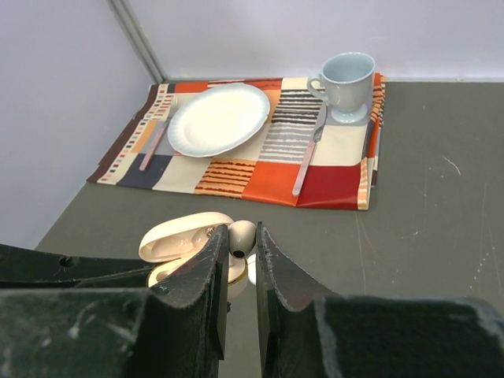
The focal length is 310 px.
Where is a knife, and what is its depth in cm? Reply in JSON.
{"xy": [307, 157], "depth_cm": 52.6}
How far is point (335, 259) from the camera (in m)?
0.417
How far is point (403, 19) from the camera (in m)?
0.538
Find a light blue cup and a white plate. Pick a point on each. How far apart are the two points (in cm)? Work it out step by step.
Light blue cup: at (346, 75), depth ≈ 53.4 cm
White plate: at (219, 118), depth ≈ 64.0 cm
Difference in the image plane ≈ 23.8 cm
Depth difference = 64.0 − 53.4 = 10.6 cm
Straight-line distance = √(difference in the image plane² + depth difference²) = √(23.8² + 10.6²) = 26.1 cm
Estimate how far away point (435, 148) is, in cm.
48.2
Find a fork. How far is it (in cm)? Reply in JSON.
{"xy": [153, 142], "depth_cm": 66.8}
